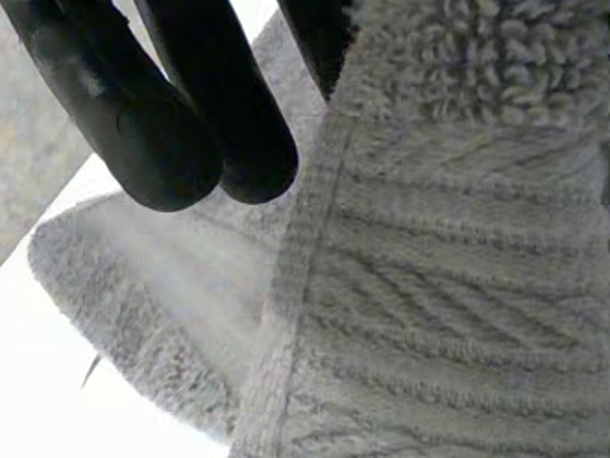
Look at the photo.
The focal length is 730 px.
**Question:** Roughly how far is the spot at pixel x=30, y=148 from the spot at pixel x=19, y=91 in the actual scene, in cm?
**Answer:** About 4.7 cm.

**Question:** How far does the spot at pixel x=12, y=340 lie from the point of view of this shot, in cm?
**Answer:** 49.9 cm, roughly.

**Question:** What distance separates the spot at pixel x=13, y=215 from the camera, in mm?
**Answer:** Roughly 630 mm.

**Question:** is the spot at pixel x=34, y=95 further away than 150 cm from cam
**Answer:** no

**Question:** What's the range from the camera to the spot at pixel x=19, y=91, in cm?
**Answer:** Its depth is about 61.1 cm.

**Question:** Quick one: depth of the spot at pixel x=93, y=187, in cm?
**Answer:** The camera is 57.3 cm from the spot at pixel x=93, y=187.

